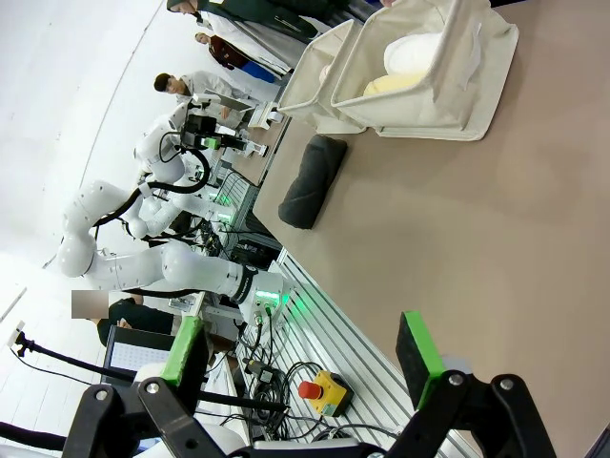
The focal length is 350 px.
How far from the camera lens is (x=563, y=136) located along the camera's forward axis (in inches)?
11.82

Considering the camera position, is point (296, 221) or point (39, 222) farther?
point (39, 222)

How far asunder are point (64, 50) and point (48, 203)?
2.37m

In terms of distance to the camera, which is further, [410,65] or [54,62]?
[54,62]

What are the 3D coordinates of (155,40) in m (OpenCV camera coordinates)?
(-2.290, -2.976, 4.337)

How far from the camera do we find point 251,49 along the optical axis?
2024 mm

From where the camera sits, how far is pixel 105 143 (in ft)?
14.31

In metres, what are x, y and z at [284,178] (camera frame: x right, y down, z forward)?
(-0.066, -0.175, 1.051)

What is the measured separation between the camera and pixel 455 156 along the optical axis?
1.491ft

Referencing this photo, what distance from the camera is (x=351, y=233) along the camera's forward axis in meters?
0.63

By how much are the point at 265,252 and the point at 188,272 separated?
5.218ft

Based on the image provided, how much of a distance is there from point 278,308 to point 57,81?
5.20 m

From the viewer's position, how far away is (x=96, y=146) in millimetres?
4310

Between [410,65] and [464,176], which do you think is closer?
[464,176]

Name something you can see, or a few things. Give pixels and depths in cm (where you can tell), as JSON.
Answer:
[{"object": "grey towel", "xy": [314, 180], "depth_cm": 72.9}, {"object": "yellow towel", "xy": [400, 86]}]

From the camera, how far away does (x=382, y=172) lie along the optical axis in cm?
60.5

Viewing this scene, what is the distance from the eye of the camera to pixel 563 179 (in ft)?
0.96

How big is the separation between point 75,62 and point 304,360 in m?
5.42
